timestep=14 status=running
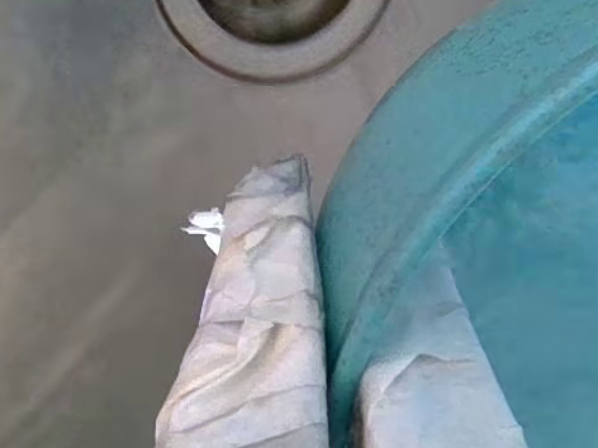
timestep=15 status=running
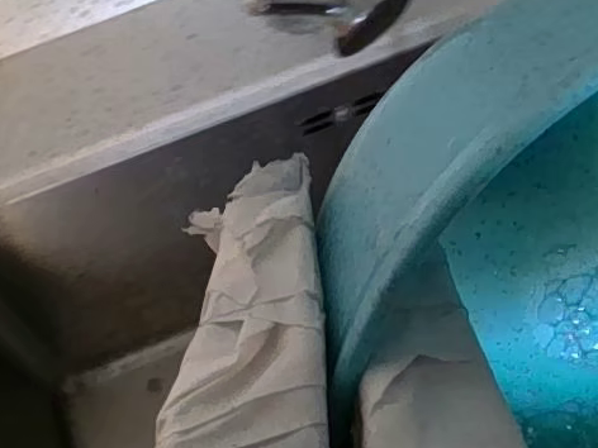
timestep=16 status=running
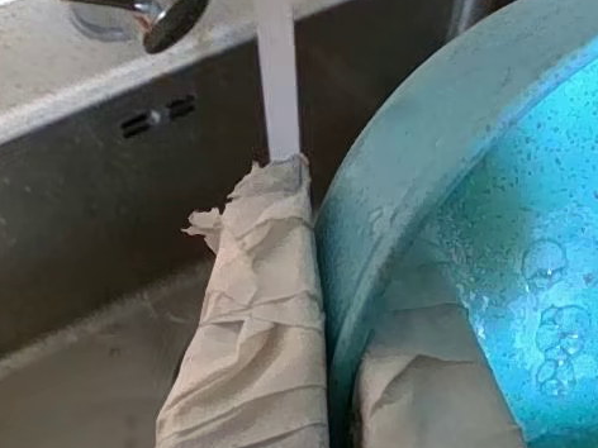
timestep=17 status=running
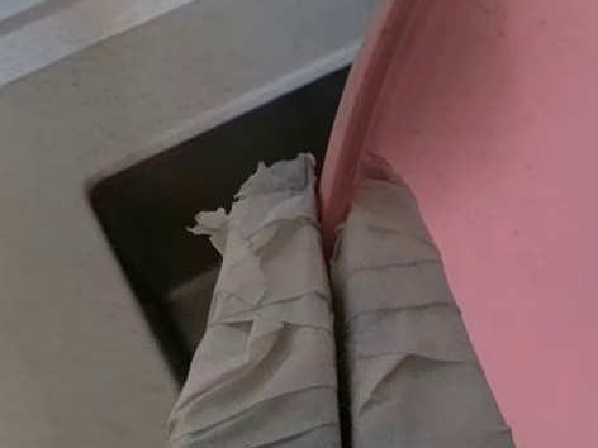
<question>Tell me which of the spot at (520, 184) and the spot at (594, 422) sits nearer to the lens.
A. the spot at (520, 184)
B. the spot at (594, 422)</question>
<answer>A.</answer>
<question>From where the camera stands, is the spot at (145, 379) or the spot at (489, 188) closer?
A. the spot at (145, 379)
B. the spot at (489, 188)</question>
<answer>B.</answer>
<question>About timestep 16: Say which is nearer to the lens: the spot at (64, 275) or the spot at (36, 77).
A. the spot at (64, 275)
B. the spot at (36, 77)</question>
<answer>B.</answer>
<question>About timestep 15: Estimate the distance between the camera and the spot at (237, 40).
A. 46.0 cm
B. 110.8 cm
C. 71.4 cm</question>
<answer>A.</answer>
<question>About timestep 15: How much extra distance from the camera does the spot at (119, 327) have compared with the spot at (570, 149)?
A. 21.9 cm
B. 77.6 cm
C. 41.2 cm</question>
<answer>C.</answer>
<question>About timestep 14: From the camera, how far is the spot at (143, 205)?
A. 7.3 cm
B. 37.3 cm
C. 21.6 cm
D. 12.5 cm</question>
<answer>B.</answer>
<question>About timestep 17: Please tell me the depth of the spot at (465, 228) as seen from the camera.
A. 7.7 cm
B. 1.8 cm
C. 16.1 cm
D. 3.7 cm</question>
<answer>C.</answer>
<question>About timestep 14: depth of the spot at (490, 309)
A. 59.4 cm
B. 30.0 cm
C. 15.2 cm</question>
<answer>C.</answer>
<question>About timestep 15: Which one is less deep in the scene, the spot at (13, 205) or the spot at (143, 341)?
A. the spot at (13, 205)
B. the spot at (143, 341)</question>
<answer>A.</answer>
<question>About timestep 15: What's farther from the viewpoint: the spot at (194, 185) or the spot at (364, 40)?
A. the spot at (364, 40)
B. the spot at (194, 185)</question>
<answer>B.</answer>
